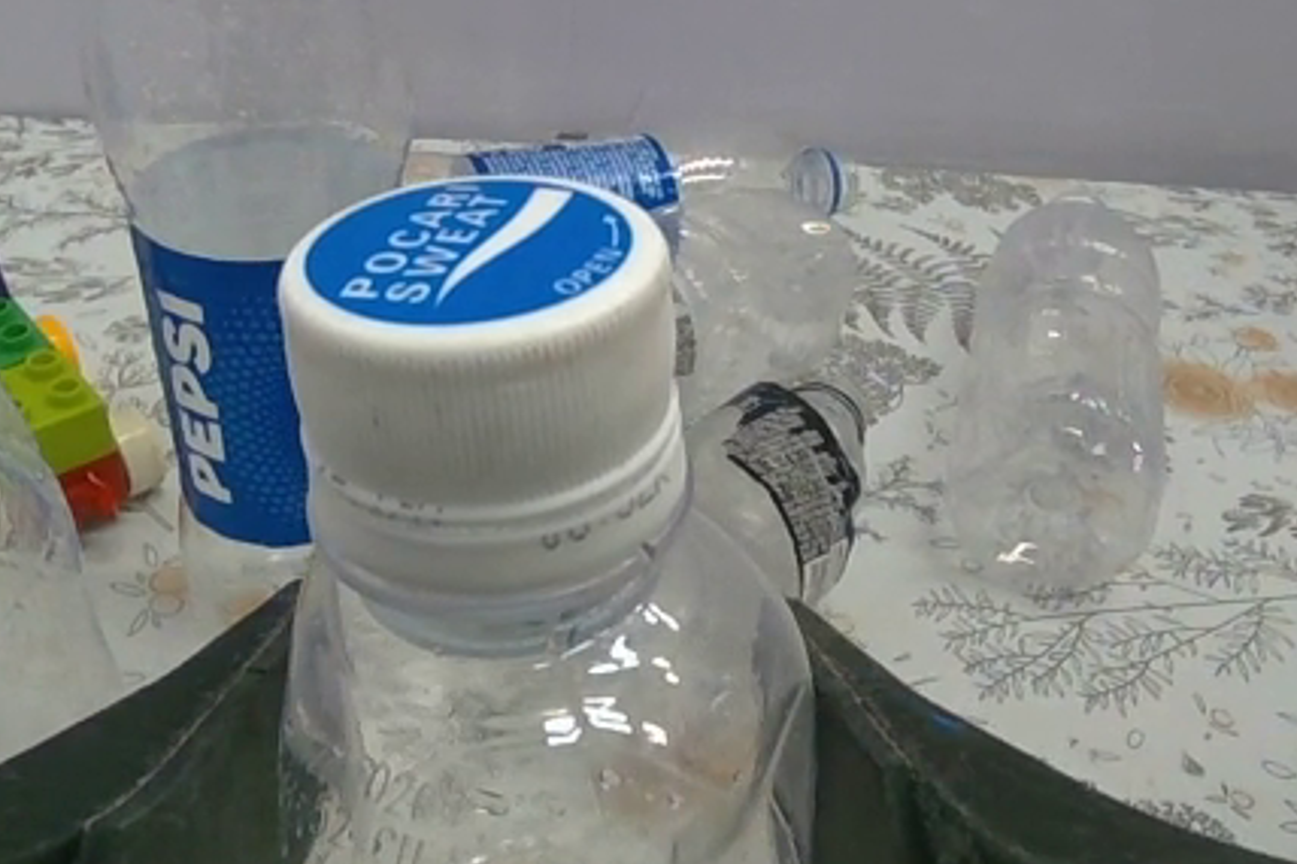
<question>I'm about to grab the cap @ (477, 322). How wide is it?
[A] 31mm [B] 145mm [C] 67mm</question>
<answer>[A] 31mm</answer>
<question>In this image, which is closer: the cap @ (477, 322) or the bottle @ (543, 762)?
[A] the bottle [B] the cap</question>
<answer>[B] the cap</answer>
